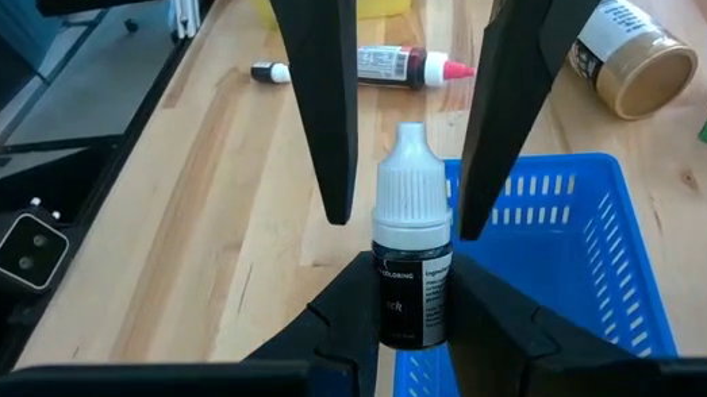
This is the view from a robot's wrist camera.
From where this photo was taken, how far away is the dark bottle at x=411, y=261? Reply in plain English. 89 mm from the camera.
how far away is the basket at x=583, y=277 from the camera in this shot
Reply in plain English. 248 mm, roughly.
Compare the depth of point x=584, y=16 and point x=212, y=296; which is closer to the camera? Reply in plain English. Point x=584, y=16 is nearer.
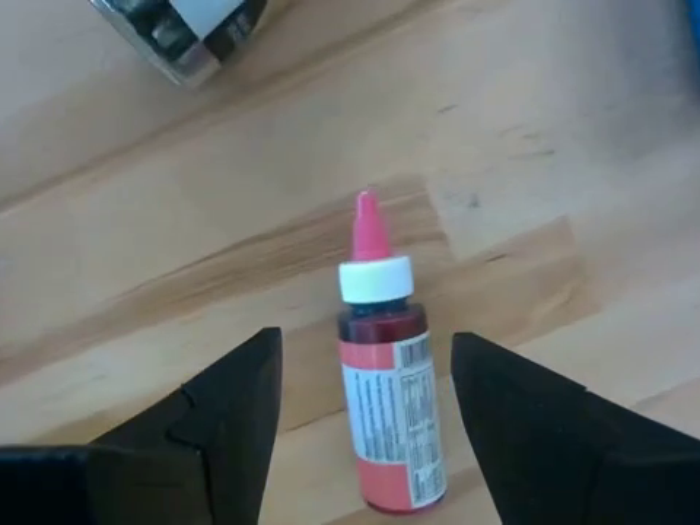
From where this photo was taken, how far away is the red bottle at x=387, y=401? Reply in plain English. 173 mm from the camera.
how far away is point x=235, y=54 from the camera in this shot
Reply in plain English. 189 mm, roughly.
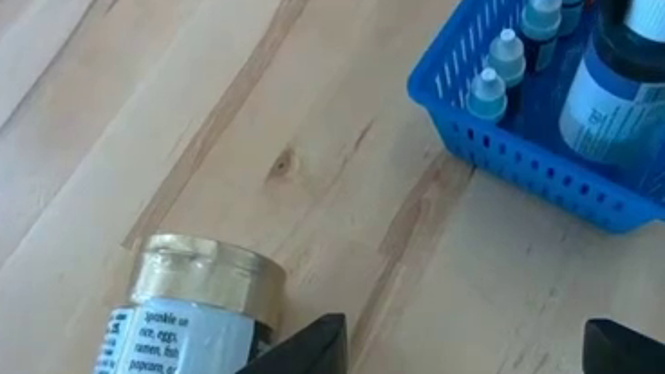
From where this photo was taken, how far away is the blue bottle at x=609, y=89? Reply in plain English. 190 mm from the camera.
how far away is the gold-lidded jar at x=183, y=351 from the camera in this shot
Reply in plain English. 195 mm, roughly.
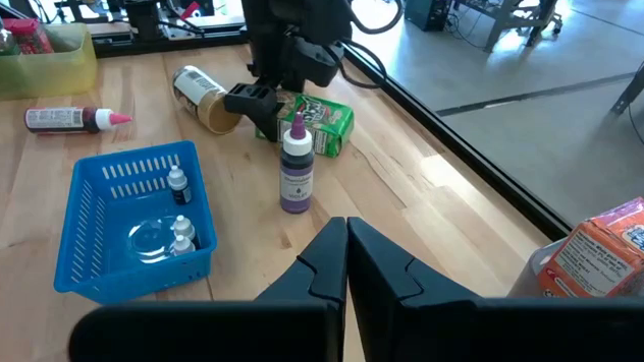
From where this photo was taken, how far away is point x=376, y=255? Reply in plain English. 77 mm from the camera.
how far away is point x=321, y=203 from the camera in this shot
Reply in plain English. 386 mm, roughly.
